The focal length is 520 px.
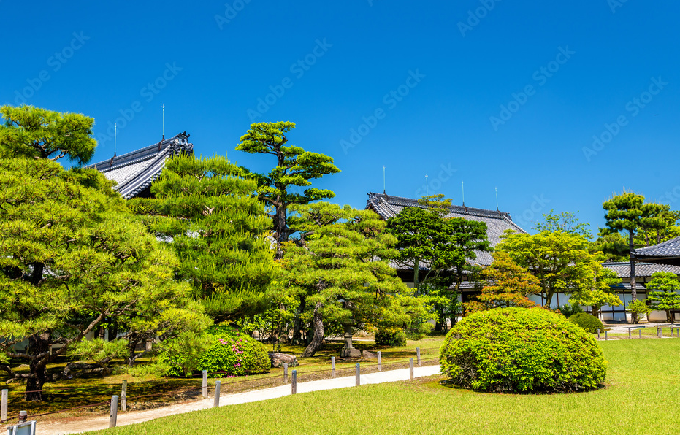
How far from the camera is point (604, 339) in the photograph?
88.7 ft

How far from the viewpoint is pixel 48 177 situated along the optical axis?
12.0m

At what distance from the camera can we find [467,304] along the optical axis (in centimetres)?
2970

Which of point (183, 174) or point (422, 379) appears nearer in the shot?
point (422, 379)

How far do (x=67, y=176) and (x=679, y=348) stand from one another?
23942 mm

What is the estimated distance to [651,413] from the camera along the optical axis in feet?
32.0

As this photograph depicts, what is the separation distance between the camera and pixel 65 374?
11456 millimetres

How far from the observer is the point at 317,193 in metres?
26.5

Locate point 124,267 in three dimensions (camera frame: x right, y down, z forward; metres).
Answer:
(-4.82, 1.12, 11.53)

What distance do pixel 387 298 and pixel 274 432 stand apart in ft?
42.1

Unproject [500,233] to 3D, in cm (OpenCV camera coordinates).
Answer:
(1560, 153, 5070)

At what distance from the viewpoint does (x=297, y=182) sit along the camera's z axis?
84.1ft

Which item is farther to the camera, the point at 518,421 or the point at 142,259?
the point at 142,259

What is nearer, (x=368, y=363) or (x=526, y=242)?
(x=368, y=363)

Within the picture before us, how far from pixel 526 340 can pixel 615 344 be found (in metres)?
14.6

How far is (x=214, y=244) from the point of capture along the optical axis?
54.3ft

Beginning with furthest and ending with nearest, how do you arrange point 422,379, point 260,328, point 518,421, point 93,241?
point 260,328, point 422,379, point 93,241, point 518,421

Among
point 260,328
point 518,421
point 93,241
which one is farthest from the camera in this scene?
point 260,328

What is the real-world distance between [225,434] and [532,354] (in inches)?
287

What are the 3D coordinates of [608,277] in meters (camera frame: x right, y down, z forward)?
(20.33, 4.57, 39.71)

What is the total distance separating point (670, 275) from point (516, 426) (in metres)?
36.1

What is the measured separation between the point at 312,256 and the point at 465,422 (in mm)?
12920

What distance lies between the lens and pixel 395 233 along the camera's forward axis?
100 feet
